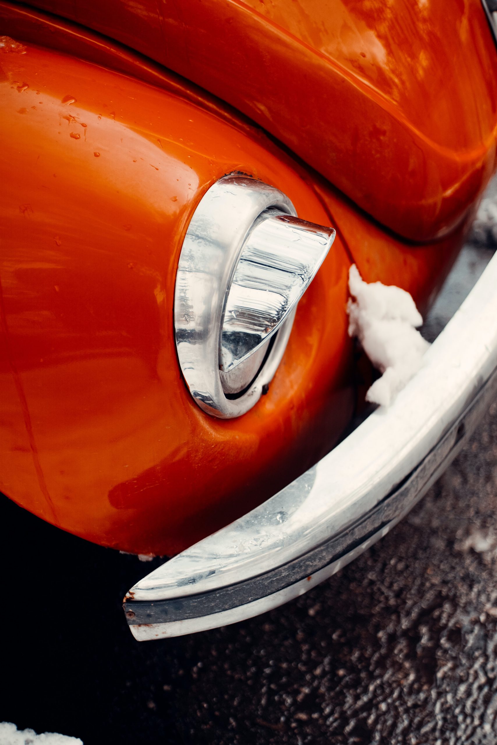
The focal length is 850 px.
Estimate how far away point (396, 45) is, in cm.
89.4
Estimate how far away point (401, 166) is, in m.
0.928
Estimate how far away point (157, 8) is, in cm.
81.3
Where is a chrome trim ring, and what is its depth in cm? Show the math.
Location: (255, 289)
Endpoints: (215, 414), (261, 182)
Span in the image = √((261 − 215)² + (414 − 182)²) = 237 px
Actual span ≈ 21.0 cm
Distance = focal length × actual span / span in the image = 850 × 21.0 / 237 = 75.3 cm
